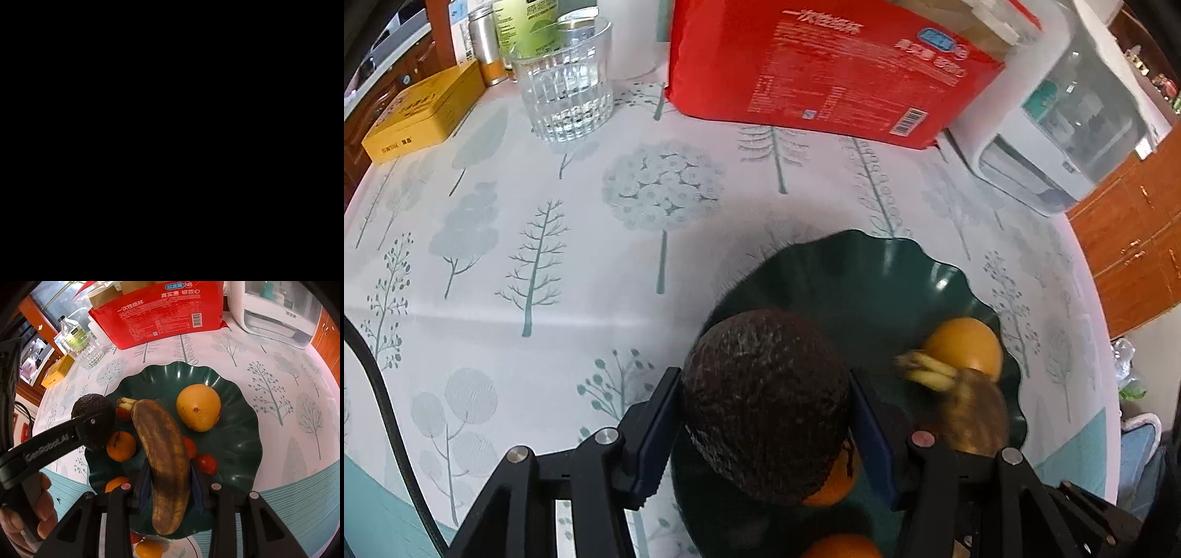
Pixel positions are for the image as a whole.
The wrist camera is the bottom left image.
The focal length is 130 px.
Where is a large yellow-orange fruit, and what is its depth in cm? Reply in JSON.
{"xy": [199, 407], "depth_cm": 12.7}
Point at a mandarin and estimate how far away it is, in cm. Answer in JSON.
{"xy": [121, 446], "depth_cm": 14.8}
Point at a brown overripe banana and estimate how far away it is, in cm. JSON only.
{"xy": [166, 462], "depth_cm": 9.8}
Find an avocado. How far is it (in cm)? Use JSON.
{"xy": [91, 406], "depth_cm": 13.0}
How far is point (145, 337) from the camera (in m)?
0.252
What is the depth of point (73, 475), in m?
0.193
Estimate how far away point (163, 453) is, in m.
0.099
